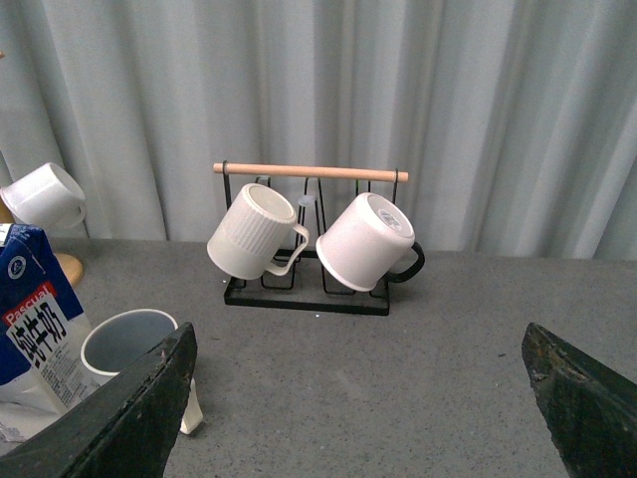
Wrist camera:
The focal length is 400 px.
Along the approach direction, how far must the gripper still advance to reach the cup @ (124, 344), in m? 0.208 m
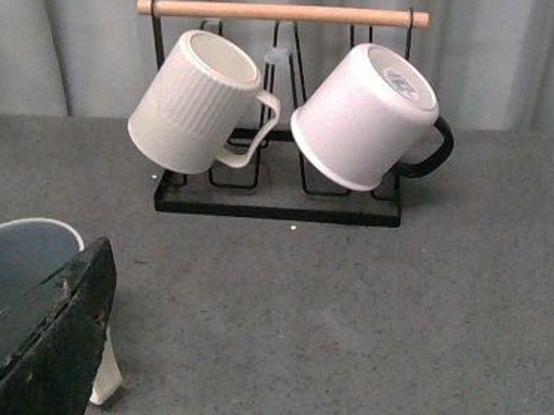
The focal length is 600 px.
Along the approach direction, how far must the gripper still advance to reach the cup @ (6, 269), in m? 0.209 m
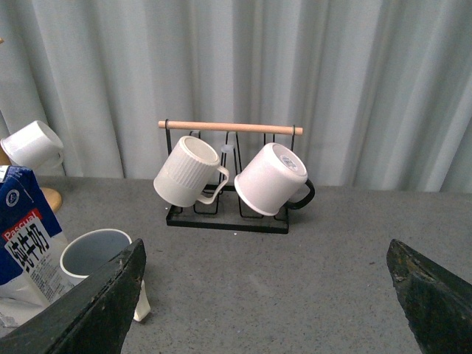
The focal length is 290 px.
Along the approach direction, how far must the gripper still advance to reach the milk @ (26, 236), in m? 0.156 m
